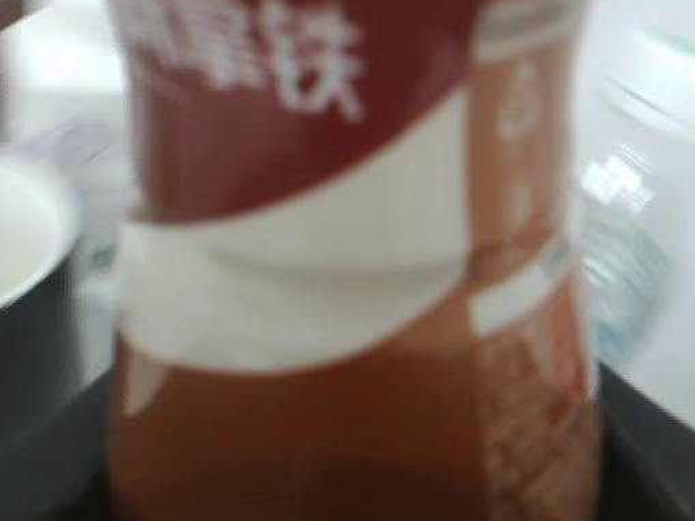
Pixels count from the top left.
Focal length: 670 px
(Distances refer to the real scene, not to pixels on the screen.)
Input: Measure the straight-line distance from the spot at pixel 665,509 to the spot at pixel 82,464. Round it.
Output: Approximately 0.06 m
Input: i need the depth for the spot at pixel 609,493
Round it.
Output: Approximately 0.08 m
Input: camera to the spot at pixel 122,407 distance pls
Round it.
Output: Approximately 0.09 m
